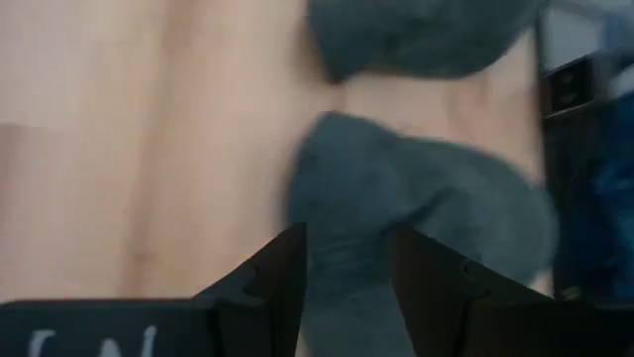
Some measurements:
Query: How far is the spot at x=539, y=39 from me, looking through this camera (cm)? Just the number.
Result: 35.4
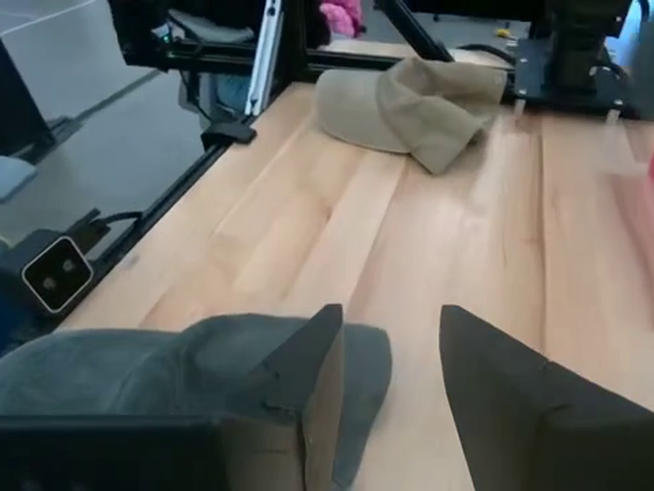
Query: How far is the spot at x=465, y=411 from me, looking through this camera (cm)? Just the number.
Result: 8.7
